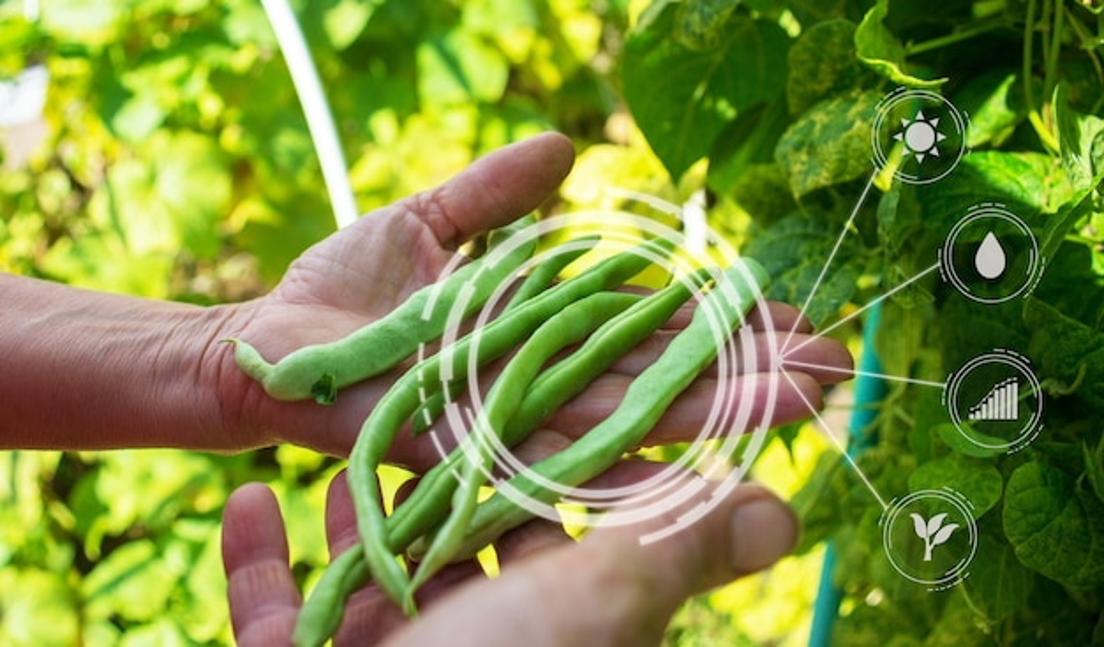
How much distance separates the camera from the green bean near (432, 371), in meters? Digits only.
Answer:
0.54
how far is it the green leaf near (697, 83) to the green bean near (432, 371)
Answer in meters. Digits only.
Answer:
0.15
